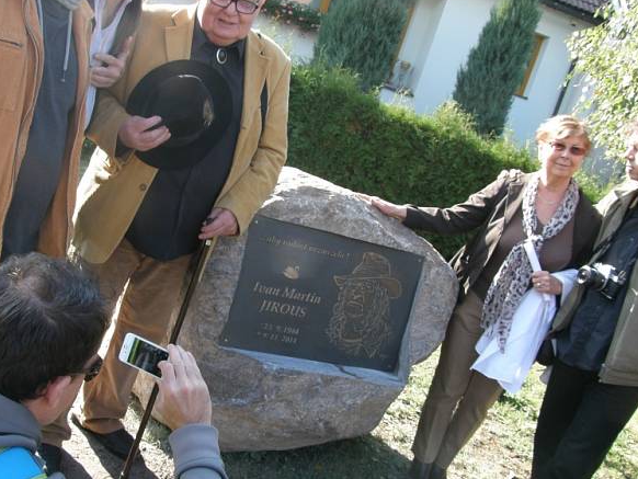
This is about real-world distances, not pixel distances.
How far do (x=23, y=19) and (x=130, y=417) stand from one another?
2.37m

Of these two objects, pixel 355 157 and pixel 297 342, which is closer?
pixel 297 342

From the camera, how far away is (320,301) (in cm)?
375

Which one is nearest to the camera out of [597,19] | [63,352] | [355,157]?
[63,352]

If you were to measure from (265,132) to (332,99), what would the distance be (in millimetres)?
6257

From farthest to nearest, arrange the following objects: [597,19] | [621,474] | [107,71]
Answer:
1. [597,19]
2. [621,474]
3. [107,71]

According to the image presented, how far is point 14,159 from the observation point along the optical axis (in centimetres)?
213

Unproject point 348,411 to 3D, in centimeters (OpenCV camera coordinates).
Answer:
(15, 89, 377)

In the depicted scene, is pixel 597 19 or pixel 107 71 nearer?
pixel 107 71

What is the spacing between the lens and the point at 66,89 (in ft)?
7.54

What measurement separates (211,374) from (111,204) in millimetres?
1013

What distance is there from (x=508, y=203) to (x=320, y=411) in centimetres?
146

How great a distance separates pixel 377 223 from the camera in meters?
3.86

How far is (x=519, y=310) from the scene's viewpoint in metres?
3.60

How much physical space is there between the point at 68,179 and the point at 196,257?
0.97 m

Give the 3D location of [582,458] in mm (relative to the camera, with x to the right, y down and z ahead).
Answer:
(1165, 970, 3257)

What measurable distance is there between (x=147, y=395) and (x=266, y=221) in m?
1.12

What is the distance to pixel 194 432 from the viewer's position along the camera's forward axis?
1.65 metres

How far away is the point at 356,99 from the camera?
9.33 metres

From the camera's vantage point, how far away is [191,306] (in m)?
3.48

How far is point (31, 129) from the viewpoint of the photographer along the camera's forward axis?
223 cm

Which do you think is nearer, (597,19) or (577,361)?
(577,361)

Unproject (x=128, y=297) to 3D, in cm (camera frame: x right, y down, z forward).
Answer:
(-88, 27, 330)
